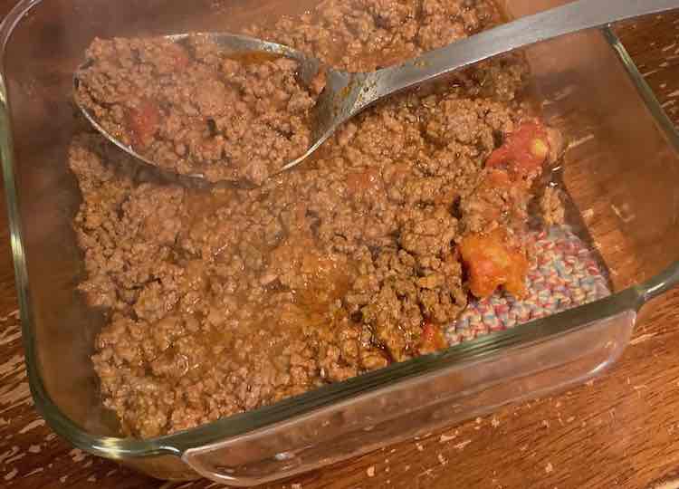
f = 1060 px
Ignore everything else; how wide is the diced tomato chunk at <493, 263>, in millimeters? Looks like 20 millimeters.
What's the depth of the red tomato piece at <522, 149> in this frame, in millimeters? It's about 383 millimeters away.
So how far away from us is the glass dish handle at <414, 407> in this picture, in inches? About 13.3 inches.
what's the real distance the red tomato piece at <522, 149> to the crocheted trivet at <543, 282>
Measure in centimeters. About 5.0 centimeters.
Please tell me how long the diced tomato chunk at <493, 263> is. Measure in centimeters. It's about 2.8 centimeters long.
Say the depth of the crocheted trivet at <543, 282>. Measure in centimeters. Looks like 36.7 centimeters.
